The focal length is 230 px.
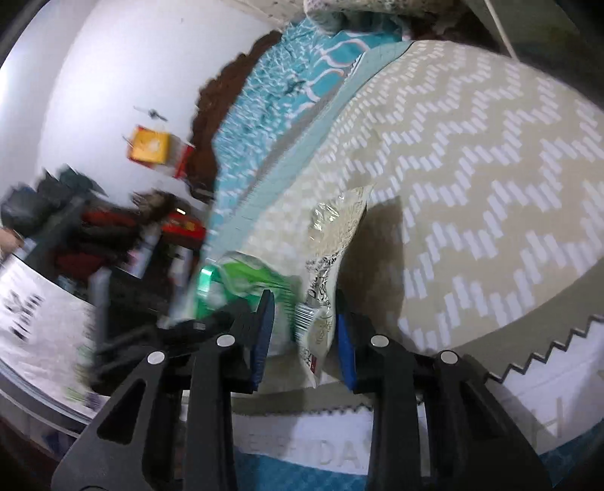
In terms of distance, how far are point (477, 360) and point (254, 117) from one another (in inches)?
63.66

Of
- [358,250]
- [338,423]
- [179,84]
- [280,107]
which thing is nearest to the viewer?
[338,423]

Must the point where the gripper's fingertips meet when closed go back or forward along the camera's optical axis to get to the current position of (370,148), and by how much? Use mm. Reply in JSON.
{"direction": "forward", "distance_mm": 40}

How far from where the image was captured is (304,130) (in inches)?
13.12

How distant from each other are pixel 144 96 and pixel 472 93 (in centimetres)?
254.4

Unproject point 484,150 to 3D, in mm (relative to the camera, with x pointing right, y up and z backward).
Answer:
(94, 48, -86)

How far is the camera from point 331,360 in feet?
0.404

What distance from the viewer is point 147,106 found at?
159.3 cm

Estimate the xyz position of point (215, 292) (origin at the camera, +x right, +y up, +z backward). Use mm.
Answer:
(-75, -42, -188)

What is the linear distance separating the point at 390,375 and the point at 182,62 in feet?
8.200

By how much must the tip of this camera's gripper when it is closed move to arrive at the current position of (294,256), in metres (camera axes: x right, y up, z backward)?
(-0.009, 0.025, -0.087)

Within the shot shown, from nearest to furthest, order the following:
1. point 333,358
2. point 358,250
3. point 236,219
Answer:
point 333,358 < point 358,250 < point 236,219

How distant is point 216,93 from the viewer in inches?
66.12

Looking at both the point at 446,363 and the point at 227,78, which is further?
the point at 227,78

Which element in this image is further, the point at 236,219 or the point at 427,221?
the point at 236,219

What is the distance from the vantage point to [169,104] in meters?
1.656

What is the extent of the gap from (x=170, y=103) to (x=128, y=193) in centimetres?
105.4

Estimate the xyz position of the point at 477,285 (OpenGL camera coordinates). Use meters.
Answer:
(0.070, -0.017, -0.073)

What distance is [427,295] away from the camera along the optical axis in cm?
9.3

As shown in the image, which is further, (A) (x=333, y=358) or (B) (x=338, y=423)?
(A) (x=333, y=358)

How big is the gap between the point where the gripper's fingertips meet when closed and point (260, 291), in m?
0.055

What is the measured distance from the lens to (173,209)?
6.842 ft

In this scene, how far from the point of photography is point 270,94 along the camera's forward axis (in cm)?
114.5

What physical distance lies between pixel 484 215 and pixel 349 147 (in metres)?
0.142

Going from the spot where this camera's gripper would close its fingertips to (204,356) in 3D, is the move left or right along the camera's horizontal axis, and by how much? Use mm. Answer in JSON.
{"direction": "left", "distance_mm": 34}

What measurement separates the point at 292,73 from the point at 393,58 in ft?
2.563

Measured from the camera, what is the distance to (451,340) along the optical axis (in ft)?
0.242
